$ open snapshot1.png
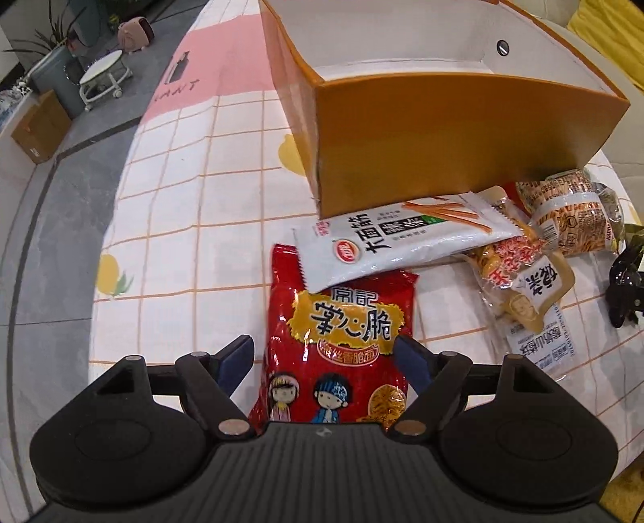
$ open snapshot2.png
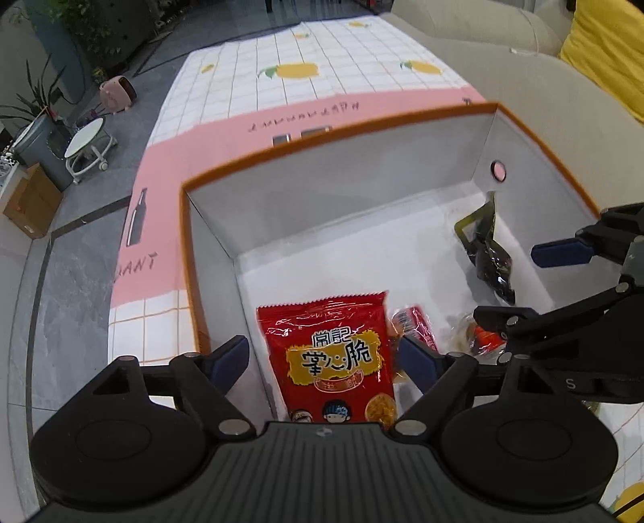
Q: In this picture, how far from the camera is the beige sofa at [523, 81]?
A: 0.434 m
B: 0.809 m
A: A
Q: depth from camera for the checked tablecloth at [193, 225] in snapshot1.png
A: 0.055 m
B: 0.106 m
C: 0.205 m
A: C
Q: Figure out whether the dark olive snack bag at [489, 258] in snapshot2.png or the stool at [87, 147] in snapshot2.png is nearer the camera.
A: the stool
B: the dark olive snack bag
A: B
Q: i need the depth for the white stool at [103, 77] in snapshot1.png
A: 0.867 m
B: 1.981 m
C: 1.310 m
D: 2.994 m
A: A
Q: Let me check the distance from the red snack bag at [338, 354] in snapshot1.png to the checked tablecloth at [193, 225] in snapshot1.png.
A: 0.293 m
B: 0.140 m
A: B
